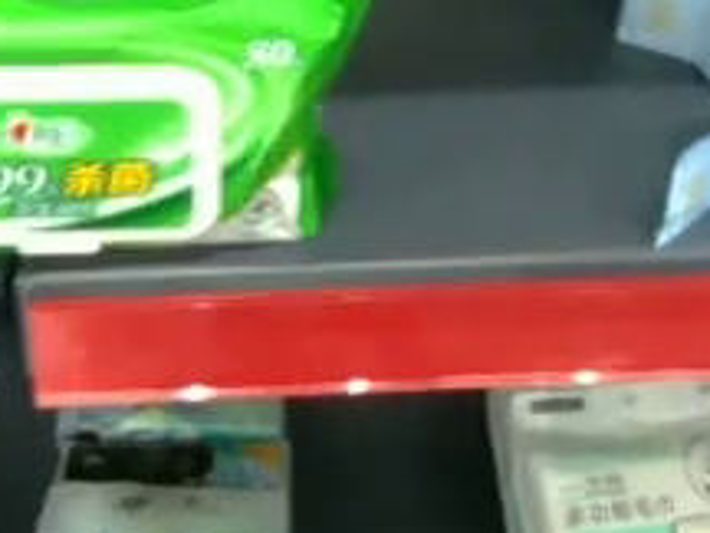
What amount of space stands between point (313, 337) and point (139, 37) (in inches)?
4.88

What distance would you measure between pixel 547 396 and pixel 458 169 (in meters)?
0.315

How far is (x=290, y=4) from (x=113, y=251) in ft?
0.370

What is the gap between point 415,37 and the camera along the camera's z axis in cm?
55.4

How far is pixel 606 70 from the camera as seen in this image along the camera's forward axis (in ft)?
1.745

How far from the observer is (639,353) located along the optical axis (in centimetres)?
41.6

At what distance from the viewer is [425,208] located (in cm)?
43.5

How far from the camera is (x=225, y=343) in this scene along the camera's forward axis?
0.395 meters

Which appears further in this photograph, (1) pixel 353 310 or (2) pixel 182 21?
(1) pixel 353 310

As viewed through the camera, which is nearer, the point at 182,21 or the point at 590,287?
the point at 182,21

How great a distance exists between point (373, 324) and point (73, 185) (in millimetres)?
119

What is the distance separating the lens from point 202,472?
22.83 inches

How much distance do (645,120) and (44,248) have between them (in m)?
0.271

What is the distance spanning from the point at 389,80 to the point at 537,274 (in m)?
0.152

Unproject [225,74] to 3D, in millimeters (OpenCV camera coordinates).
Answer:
(-42, -62, 357)

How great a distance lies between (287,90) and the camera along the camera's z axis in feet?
1.198

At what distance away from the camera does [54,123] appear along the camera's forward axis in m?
0.351

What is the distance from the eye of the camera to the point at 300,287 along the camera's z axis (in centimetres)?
39.9

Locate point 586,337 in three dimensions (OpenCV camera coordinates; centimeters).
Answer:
(8.7, 2.7, 41.2)

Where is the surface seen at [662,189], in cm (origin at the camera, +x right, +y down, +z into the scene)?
(12.4, -3.0, 45.2)
